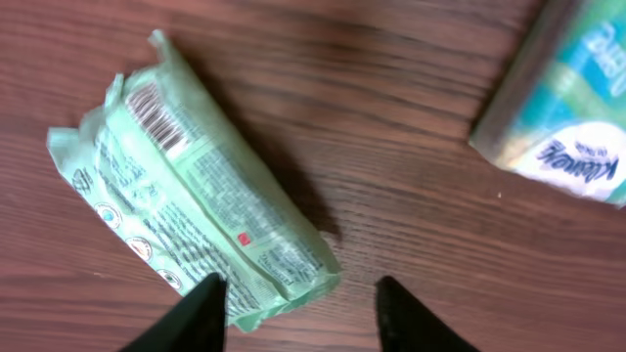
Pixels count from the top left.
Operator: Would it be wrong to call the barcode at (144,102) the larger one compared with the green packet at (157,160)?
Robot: yes
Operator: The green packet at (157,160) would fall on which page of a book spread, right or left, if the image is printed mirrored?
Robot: right
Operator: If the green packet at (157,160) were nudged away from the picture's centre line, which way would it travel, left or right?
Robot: left
